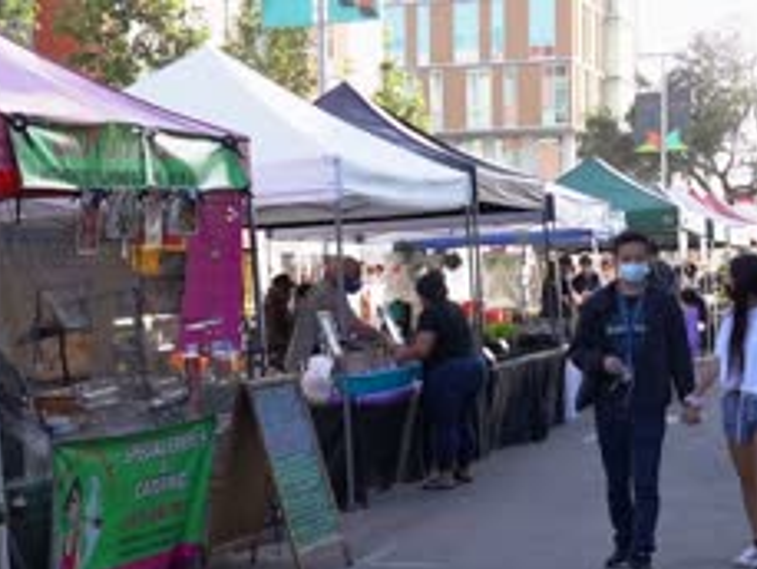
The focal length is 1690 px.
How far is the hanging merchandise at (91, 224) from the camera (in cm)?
859.8
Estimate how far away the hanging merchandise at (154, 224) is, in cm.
902.3
